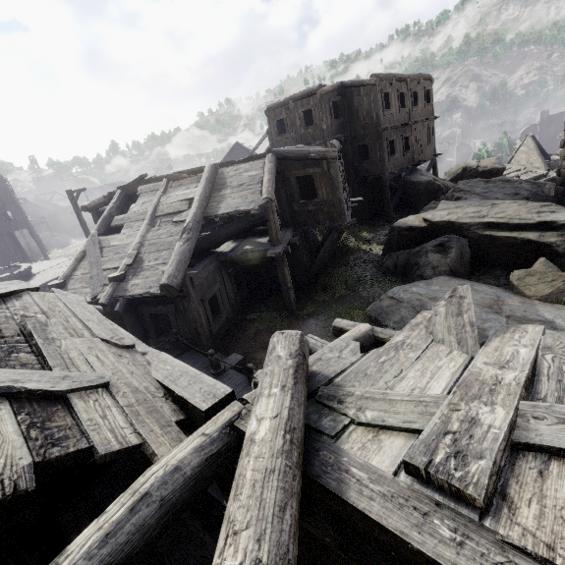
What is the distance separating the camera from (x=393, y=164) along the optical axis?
21.1 meters

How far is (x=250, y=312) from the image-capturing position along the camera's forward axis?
12.9 m

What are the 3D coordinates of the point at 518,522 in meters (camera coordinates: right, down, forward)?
(1.34, 1.36, 1.78)

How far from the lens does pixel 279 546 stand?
1.60m

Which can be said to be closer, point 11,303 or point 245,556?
point 245,556

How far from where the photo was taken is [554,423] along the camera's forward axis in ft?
7.74

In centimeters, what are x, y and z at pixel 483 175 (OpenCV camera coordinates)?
(1701, -904, 2691)

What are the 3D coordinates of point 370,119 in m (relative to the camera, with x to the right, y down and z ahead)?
(5.46, -10.07, 19.66)

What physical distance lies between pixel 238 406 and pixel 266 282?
1129 cm

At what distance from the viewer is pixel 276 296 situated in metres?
13.3

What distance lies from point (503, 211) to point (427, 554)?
14.1 m

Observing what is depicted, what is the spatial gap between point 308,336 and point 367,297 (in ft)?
26.3

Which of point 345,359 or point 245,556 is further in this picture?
point 345,359

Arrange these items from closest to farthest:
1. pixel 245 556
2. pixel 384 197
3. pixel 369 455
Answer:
pixel 245 556
pixel 369 455
pixel 384 197

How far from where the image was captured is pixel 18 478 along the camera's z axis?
2104 mm

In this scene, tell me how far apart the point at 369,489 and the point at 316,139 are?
20778 millimetres

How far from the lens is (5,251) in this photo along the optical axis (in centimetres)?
3206

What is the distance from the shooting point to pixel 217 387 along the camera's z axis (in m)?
3.38

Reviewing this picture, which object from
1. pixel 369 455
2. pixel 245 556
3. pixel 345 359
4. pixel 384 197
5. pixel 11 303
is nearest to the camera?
pixel 245 556

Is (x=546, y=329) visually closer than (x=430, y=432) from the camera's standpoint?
No

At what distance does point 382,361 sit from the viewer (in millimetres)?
3619

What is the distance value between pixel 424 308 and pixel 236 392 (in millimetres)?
5967

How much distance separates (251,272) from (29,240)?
166 ft
